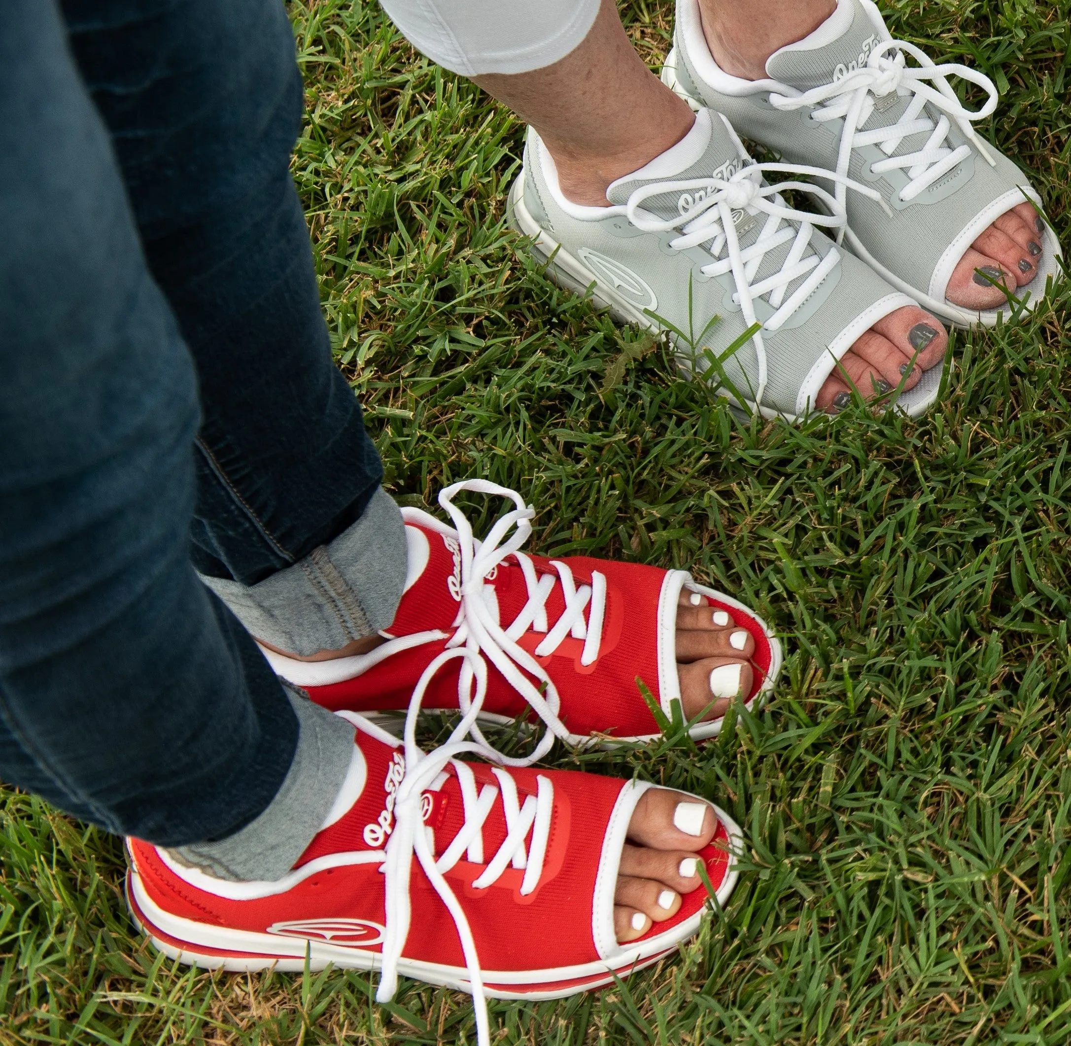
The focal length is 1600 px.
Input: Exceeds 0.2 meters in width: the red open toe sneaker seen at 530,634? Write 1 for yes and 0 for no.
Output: 0
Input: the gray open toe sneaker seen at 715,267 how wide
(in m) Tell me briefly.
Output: Around 0.104 meters across.
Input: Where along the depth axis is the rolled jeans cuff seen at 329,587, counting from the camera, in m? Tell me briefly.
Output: 0.601 meters.
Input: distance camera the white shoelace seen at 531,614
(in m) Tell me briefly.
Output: It's about 0.686 meters away.
